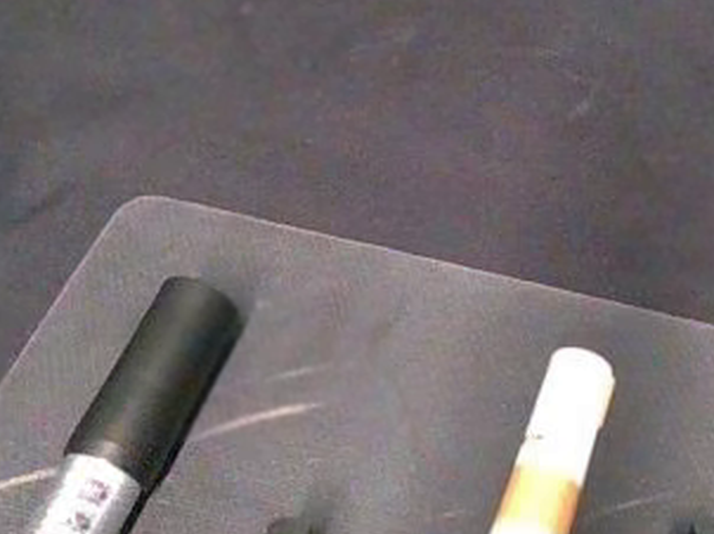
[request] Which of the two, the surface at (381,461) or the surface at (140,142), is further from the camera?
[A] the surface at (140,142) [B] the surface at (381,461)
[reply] A
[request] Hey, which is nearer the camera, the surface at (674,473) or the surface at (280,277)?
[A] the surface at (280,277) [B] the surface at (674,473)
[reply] B
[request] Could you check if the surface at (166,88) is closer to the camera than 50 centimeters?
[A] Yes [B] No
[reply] A
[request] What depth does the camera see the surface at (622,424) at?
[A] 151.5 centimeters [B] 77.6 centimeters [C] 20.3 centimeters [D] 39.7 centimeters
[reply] C
